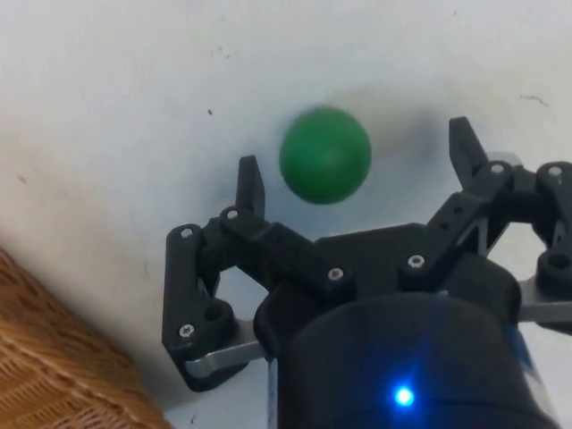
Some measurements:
Edge to edge, how wide is the small green ball?

4.1 centimetres

Give the depth of the small green ball relative to the camera.

23.2 centimetres

